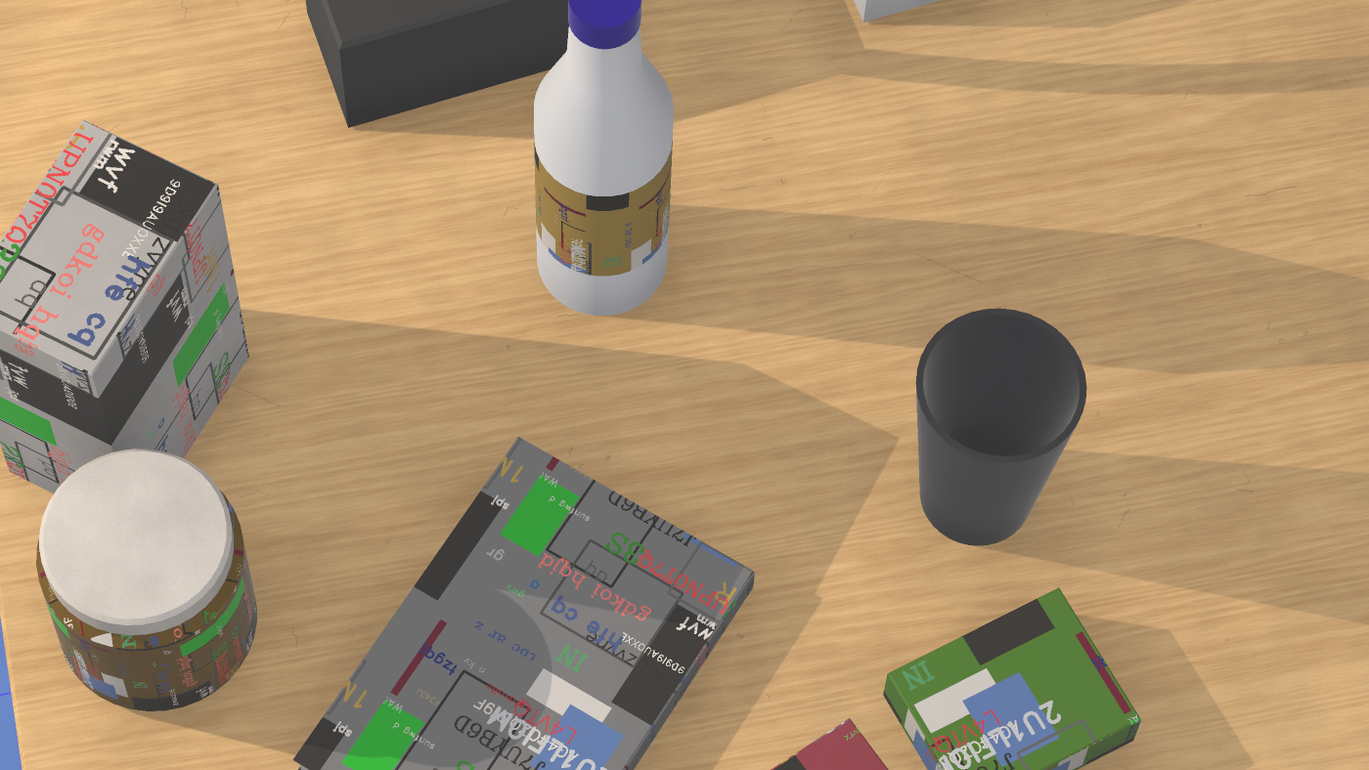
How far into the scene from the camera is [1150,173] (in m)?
1.773

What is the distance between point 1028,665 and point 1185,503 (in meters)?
0.121

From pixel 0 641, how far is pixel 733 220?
849 millimetres

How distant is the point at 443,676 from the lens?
1637mm

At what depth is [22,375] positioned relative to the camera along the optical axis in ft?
5.165

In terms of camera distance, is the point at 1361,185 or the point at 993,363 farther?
the point at 1361,185

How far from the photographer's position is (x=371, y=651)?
164.1 centimetres

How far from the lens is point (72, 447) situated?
63.80 inches

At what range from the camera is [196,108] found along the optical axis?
5.824 ft

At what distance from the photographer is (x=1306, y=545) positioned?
1693 millimetres

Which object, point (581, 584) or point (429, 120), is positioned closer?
point (581, 584)

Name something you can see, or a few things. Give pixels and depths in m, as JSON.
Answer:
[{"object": "box", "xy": [1014, 696], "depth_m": 1.630}]

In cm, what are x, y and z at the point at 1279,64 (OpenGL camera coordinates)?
(28.2, 15.2, -180.0)

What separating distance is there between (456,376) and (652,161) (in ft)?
0.531

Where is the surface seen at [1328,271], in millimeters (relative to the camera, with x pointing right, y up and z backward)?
(297, 53, -1753)

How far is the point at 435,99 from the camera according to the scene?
1.774 meters

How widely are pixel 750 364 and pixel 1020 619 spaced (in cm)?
17.9

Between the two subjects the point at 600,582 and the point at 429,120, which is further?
the point at 429,120
